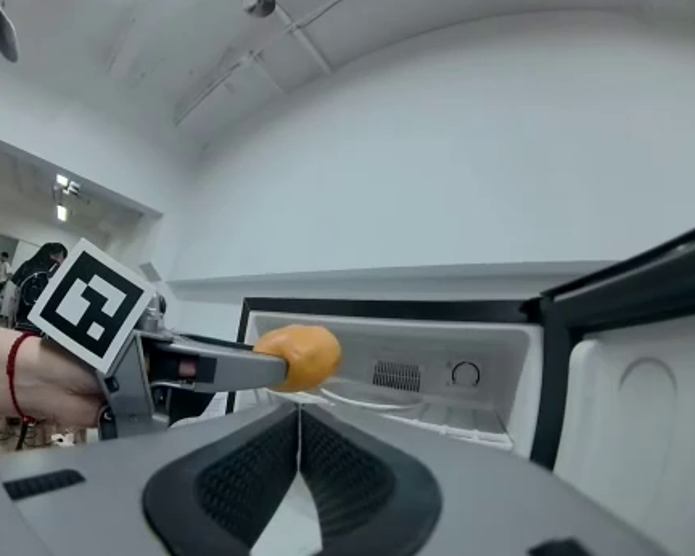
farther from lens, pixel [485, 94] or pixel [92, 143] = Pixel [92, 143]
farther from lens, pixel [105, 193] or pixel [399, 235] = Pixel [105, 193]
farther from lens, pixel [137, 171] or pixel [100, 359] = Pixel [137, 171]
